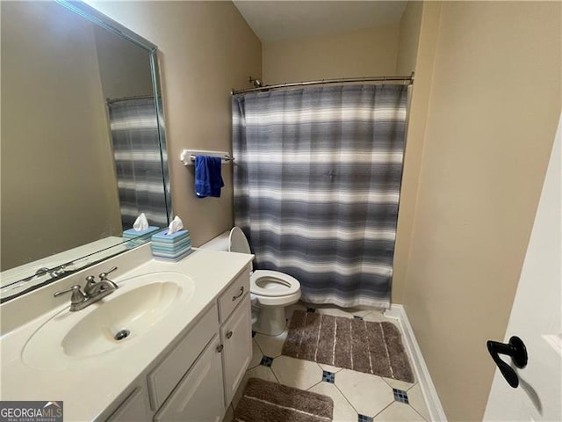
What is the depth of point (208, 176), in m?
1.490
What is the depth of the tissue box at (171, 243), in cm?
119.7
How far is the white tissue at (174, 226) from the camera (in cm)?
123.6
